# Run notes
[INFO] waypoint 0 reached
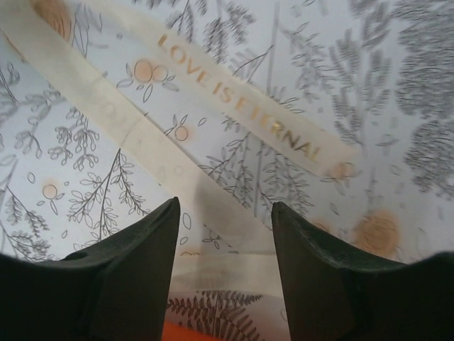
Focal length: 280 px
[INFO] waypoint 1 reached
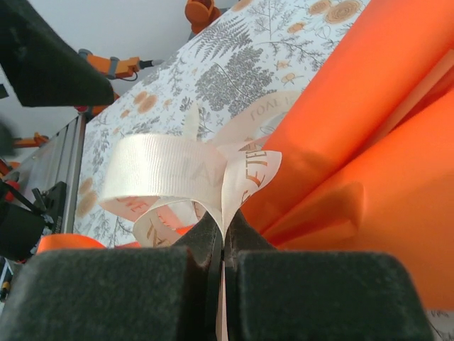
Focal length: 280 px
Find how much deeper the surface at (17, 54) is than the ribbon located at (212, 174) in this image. 4.6 cm
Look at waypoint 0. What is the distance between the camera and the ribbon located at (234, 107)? 16.8 cm
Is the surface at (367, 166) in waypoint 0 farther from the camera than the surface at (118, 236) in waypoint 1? nope
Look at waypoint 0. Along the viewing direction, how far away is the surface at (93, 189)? 17.2 cm
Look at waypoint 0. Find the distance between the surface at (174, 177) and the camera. 17.2 cm
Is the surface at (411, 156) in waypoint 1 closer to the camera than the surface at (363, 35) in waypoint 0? yep
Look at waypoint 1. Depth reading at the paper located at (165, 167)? 10.7 cm
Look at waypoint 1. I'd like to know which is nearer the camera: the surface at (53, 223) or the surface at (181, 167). the surface at (181, 167)
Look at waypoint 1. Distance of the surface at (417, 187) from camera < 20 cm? yep
